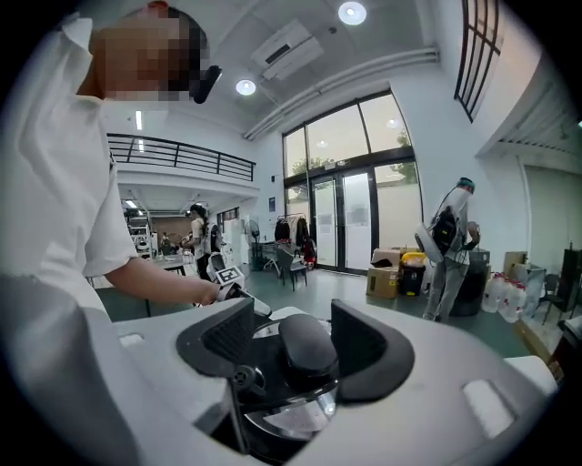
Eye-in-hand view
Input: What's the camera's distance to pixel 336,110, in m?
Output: 3.00 meters
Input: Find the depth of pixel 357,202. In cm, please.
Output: 296 centimeters
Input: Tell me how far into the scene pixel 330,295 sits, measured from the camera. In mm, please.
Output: 2283 millimeters
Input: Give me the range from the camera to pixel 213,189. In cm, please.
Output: 387 centimeters
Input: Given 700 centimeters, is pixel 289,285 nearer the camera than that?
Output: yes
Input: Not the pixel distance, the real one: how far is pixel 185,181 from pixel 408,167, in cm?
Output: 553 centimeters
